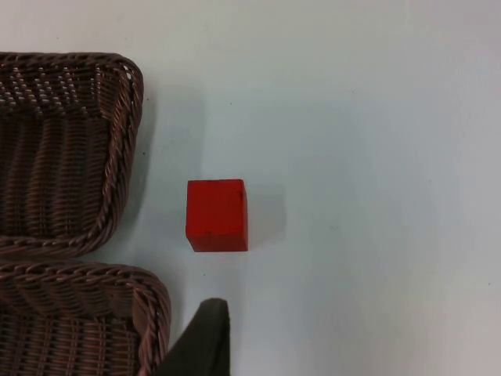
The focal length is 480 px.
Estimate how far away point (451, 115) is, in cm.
47.3
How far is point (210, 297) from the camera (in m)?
0.414
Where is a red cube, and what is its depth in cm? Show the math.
Pixel: (216, 207)
Edges: (216, 180), (216, 251)
Span in pixels = 251 - 180 = 71 px
Actual span ≈ 6.3 cm
Depth = focal length * actual span / span in pixels = 480 * 6.3 / 71 = 42.6 cm
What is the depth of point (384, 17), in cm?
52.9
